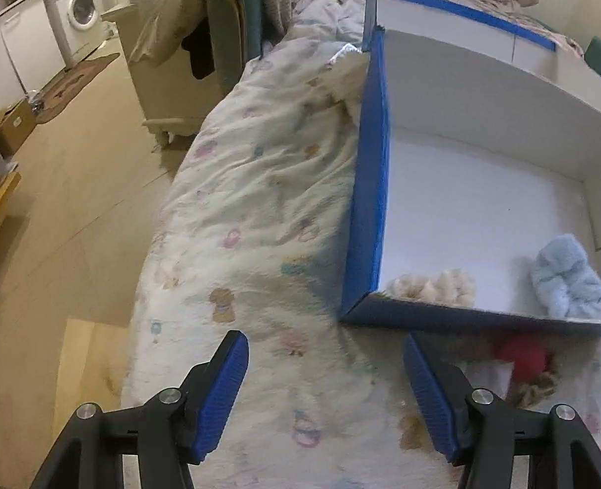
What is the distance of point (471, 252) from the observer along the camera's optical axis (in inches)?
10.21

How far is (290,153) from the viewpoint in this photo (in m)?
0.323

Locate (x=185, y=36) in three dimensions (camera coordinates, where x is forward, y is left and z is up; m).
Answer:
(0.489, 0.243, 0.425)

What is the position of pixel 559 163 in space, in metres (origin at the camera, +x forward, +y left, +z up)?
(0.280, -0.331, 0.110)

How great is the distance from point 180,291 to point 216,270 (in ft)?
0.115

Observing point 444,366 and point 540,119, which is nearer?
point 444,366

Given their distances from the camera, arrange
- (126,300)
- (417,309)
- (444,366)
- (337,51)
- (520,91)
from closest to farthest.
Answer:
(444,366)
(417,309)
(520,91)
(337,51)
(126,300)

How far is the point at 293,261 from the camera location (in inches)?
9.92

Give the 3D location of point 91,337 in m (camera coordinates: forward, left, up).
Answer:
(0.539, 0.467, -0.198)

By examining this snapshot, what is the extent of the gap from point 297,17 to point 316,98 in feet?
0.786

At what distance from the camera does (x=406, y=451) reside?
177 millimetres

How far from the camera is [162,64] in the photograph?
0.689 metres

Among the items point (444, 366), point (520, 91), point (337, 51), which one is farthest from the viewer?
point (337, 51)

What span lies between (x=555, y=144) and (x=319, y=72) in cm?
34.2

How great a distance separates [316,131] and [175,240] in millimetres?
199

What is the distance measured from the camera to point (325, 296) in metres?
0.239

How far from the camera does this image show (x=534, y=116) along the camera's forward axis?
0.773 feet

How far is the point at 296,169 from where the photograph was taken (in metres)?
0.312

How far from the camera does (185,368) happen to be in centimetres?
20.3

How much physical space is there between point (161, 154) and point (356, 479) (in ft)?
3.820

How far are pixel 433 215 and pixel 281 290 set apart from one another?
0.529 feet

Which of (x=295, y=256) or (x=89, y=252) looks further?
(x=89, y=252)

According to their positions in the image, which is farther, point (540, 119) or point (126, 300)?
point (126, 300)
